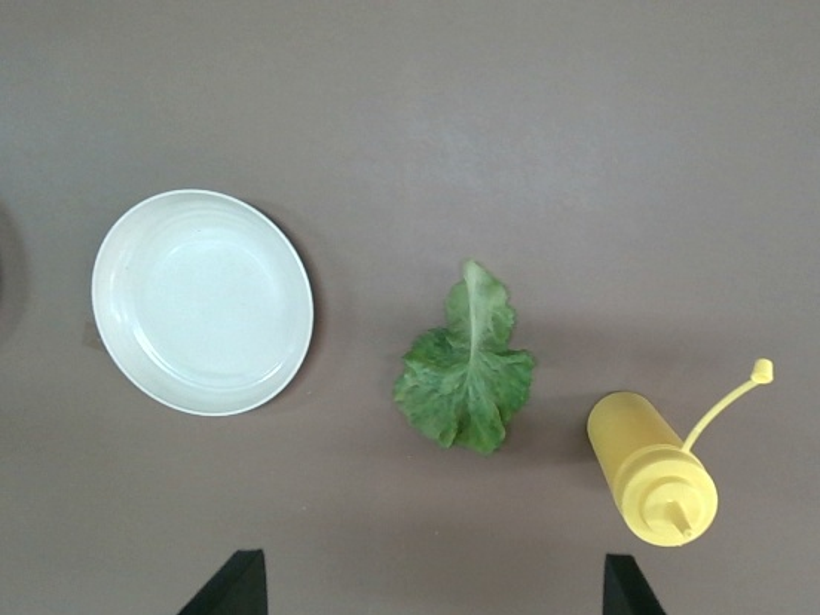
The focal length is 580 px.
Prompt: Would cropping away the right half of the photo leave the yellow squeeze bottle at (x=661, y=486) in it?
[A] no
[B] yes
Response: [A] no

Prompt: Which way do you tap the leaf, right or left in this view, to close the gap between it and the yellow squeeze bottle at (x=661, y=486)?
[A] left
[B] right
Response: [B] right

